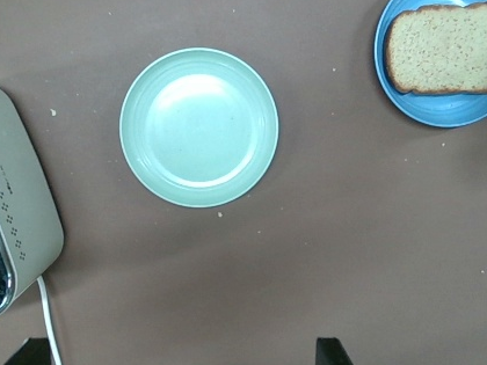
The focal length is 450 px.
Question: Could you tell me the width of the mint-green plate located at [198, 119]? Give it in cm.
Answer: 19.8

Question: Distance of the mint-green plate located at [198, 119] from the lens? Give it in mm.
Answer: 578

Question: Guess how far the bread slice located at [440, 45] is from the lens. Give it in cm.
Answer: 55.7

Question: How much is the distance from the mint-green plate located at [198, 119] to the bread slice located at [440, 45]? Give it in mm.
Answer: 316

